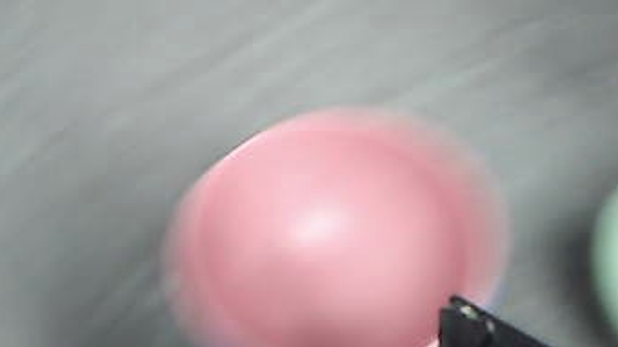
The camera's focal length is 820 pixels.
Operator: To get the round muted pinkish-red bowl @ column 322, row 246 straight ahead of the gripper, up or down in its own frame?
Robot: down
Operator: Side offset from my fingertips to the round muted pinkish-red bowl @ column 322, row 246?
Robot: right by 6.7 cm
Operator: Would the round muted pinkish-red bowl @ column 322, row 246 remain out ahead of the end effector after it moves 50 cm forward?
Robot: no
